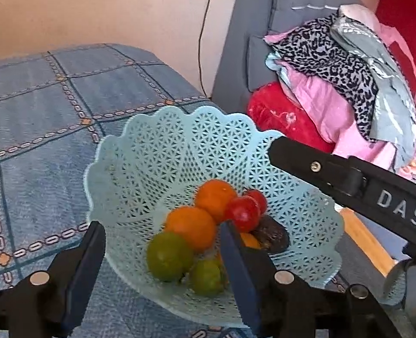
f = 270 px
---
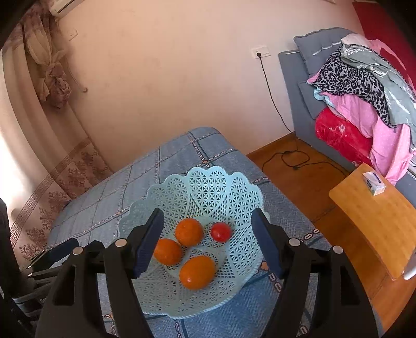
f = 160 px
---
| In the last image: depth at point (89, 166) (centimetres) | 102.7 |
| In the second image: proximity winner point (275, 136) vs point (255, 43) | point (255, 43) |
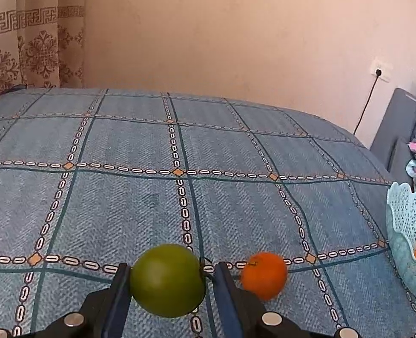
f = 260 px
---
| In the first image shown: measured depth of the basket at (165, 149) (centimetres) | 26.4 |
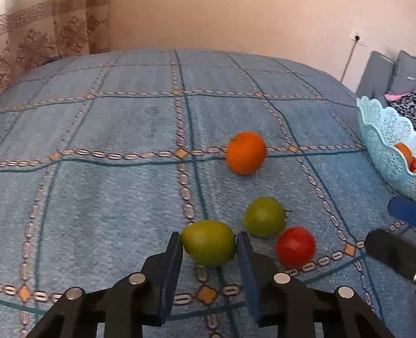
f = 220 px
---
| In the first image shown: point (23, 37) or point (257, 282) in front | point (257, 282) |
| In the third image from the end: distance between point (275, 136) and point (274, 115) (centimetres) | 21.0 |
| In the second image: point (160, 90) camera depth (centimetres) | 101.3 |
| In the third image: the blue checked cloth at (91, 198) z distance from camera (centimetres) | 23.5 |
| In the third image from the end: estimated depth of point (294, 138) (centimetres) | 145.8 |
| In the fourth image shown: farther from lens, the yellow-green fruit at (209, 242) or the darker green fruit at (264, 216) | darker green fruit |
